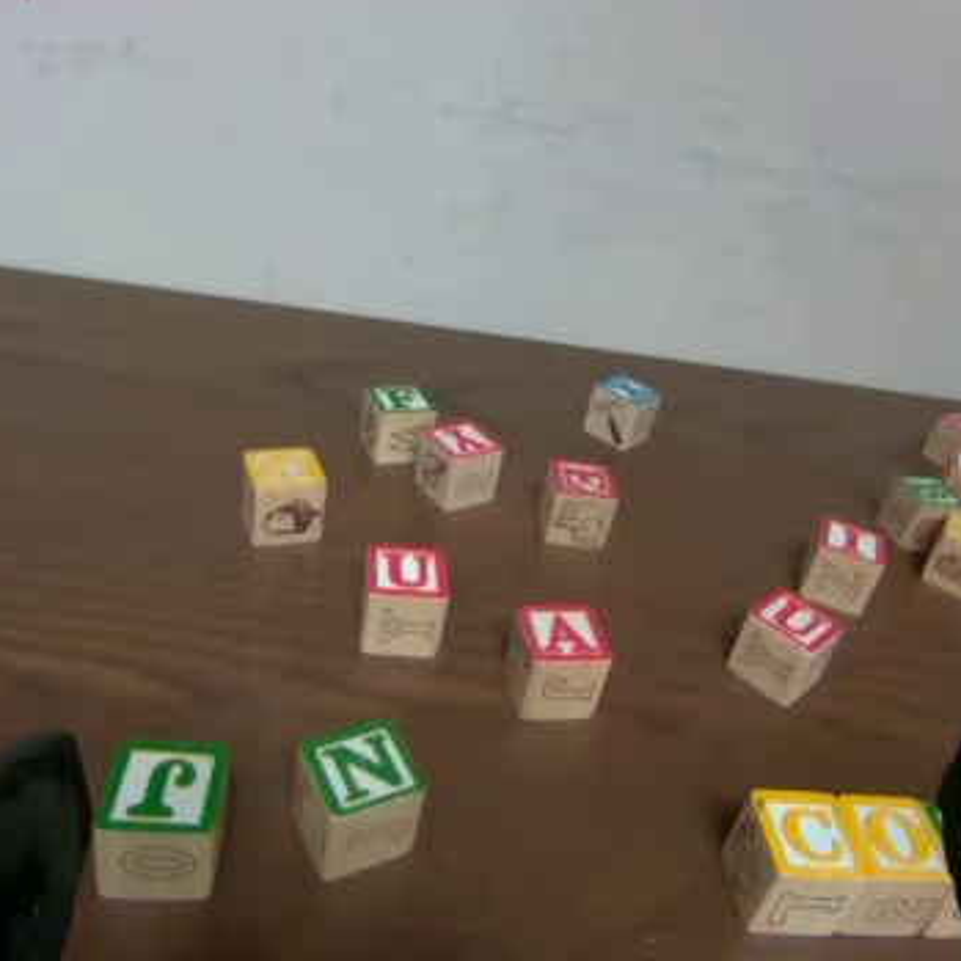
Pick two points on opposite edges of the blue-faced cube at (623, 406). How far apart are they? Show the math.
True span ≈ 4.0 cm
Endpoints: (606, 442), (636, 381)
Apparent span = sqrt((636 - 606)^2 + (442 - 381)^2) = 68 px
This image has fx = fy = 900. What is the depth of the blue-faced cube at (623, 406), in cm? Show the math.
Distance = focal length * true span / apparent span = 900 * 4.0 / 68 = 52.9 cm
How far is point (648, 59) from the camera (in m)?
0.55
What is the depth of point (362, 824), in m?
0.25
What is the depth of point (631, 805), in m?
0.31
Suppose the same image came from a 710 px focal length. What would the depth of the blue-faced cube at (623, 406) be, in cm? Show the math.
Distance = focal length * true span / apparent span = 710 * 4.0 / 68 = 41.8 cm
